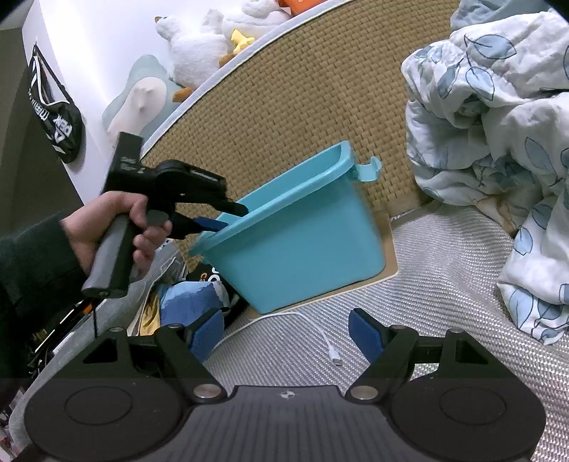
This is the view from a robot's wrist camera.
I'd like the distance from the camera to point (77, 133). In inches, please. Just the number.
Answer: 24.0
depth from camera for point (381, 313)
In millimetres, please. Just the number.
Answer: 272
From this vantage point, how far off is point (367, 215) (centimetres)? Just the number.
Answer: 31.4
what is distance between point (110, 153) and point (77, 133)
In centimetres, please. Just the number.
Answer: 15.7
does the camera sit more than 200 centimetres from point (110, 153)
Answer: No.
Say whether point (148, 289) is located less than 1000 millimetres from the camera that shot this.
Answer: Yes.
